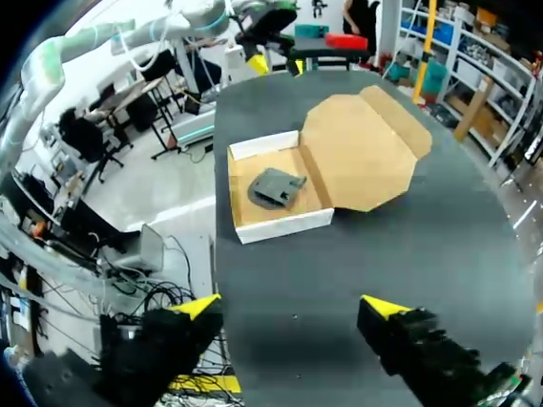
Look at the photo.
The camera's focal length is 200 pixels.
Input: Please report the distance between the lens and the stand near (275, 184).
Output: I'd estimate 0.339 meters.
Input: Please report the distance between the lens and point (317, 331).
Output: I'd estimate 0.220 meters.
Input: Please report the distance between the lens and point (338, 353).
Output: I'd estimate 0.196 meters.
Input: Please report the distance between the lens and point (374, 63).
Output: I'd estimate 2.433 meters.
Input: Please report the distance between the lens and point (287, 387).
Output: I'd estimate 0.178 meters.
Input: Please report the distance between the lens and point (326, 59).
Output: I'd estimate 2.642 meters.
